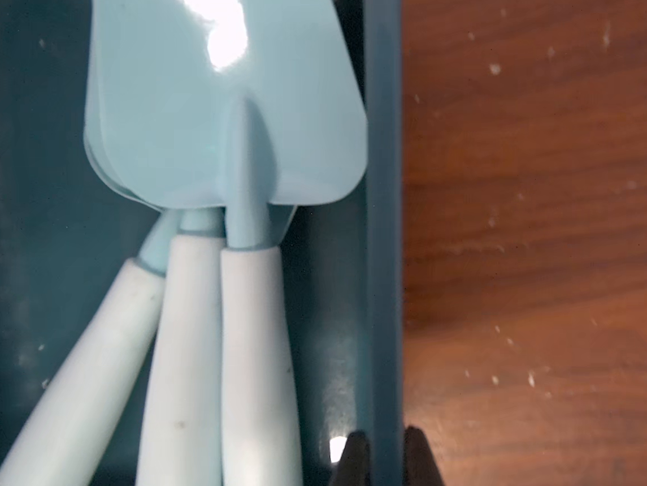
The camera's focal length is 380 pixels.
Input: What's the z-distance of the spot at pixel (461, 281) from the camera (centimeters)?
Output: About 13.5 cm.
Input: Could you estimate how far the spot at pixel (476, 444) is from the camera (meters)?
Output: The camera is 0.136 m from the spot at pixel (476, 444).
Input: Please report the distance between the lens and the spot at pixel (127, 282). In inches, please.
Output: I'd say 5.5 in.
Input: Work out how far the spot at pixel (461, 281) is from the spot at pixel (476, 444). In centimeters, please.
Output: Around 5.6 cm.
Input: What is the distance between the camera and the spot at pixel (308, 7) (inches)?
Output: 4.1 in from the camera.
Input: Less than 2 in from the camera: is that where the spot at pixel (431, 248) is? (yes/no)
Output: No
